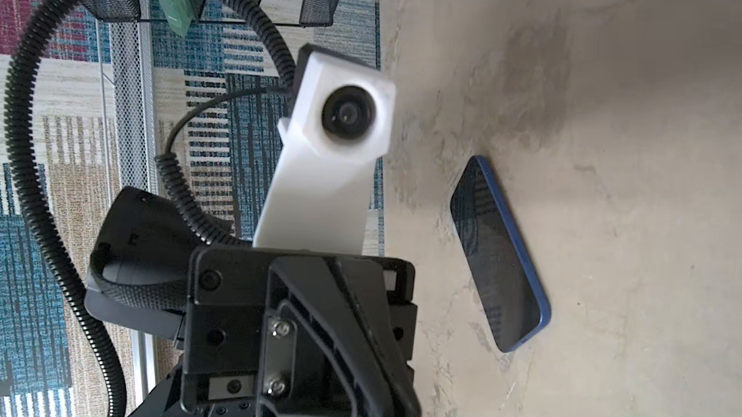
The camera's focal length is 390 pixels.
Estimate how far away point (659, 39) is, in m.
0.18
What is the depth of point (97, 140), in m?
0.59
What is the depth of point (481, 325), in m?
0.36
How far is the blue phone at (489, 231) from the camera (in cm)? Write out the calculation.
Real size ~ 15.4 cm
Opposite edges: (466, 163), (527, 339)
Size in pixels = sqrt((527 - 466)**2 + (339 - 163)**2) = 186 px
Depth = focal length * real size / size in pixels = 390 * 15.4 / 186 = 32.3 cm
